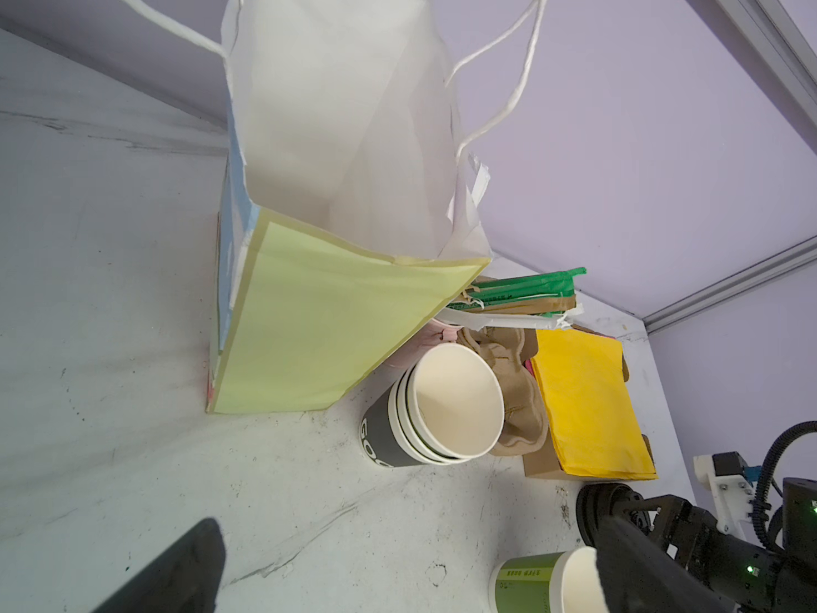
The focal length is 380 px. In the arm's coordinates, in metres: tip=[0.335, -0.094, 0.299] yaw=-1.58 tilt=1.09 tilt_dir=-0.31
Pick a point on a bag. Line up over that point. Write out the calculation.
Bag: pixel (397, 260)
Going straight down, the gripper lands at: (236, 564)
Error right in the image ≈ 0.003 m
Error up in the image ≈ 0.100 m
Image right, in the arm's axes = (cos(yaw), sin(yaw)) = (cos(-1.58), sin(-1.58)) = (-0.009, -1.000)
Image up, in the arm's axes = (-sin(yaw), cos(yaw)) = (1.000, -0.009)
Move = error right × image right + error up × image up = 0.003 × (-0.009, -1.000) + 0.100 × (1.000, -0.009) = (0.100, -0.004) m
Target = tip + move = (0.335, -0.094) + (0.100, -0.004) = (0.435, -0.098) m
Length of the move = √(0.100² + (-0.004)²) = 0.100 m
Lined up before the move (within 0.02 m)? 0.100 ≥ 0.02, so no
